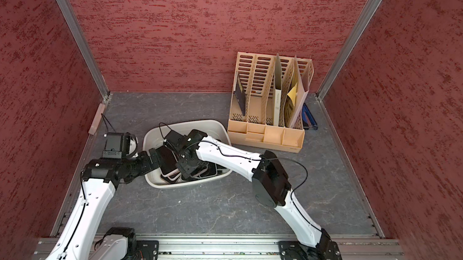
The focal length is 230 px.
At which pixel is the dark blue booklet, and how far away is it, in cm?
(239, 92), 112.0 cm
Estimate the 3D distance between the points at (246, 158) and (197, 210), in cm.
38.8
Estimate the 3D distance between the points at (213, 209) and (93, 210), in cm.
49.2
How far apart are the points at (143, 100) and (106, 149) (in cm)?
63.3
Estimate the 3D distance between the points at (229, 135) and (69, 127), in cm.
67.2
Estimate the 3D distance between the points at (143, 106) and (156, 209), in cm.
53.9
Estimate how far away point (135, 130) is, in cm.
108.5
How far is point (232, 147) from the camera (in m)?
0.618
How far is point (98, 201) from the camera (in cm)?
47.8
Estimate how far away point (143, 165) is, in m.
0.698
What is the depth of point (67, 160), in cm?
94.1
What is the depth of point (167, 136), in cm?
73.9
